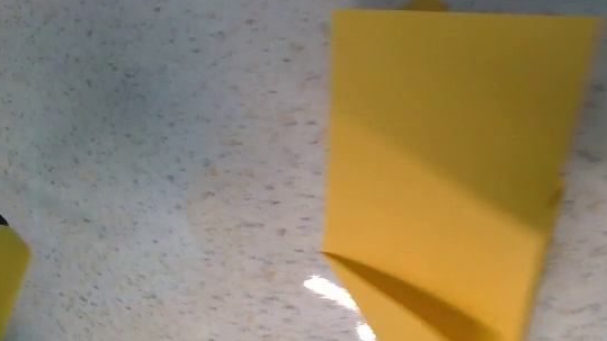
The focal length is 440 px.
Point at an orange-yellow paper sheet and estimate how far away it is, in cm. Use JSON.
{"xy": [454, 105], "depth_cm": 14.7}
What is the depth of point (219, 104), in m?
0.21
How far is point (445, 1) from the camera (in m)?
0.16
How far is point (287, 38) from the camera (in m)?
0.19
